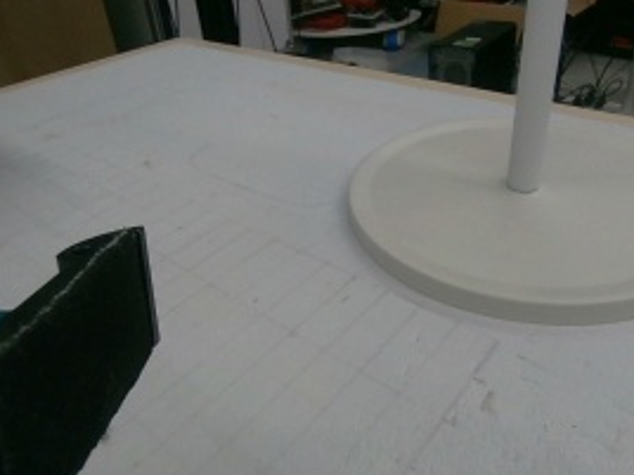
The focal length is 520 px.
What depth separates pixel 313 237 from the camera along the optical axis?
29.9cm

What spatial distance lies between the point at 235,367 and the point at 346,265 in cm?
8.2

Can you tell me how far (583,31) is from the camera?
261.6 cm

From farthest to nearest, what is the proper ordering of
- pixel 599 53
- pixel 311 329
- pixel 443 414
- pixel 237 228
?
pixel 599 53, pixel 237 228, pixel 311 329, pixel 443 414

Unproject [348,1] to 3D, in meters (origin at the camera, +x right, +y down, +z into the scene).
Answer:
(0.179, -1.324, 2.831)

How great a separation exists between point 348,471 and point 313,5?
10.180 ft

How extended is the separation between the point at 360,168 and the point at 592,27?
2.854m

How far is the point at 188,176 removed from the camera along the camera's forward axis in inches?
14.85

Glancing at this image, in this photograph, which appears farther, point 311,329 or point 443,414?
point 311,329

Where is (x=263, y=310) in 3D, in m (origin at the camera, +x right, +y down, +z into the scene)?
(-0.025, 0.035, 0.252)

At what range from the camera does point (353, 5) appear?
2829 millimetres

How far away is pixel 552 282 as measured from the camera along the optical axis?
0.758 ft

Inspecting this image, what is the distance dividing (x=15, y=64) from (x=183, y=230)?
70.77 inches

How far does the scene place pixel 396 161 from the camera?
0.342 meters

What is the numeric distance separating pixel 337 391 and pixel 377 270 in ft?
0.256

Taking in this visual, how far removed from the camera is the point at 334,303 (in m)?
0.251

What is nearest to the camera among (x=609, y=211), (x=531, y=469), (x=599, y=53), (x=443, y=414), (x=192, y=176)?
(x=531, y=469)

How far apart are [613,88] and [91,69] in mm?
2138

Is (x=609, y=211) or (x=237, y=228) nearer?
(x=609, y=211)

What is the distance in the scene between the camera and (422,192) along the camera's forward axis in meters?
0.307

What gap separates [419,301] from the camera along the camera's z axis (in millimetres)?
247

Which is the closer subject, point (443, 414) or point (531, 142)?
point (443, 414)

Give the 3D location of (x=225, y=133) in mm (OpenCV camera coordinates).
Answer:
(-77, -88, 438)
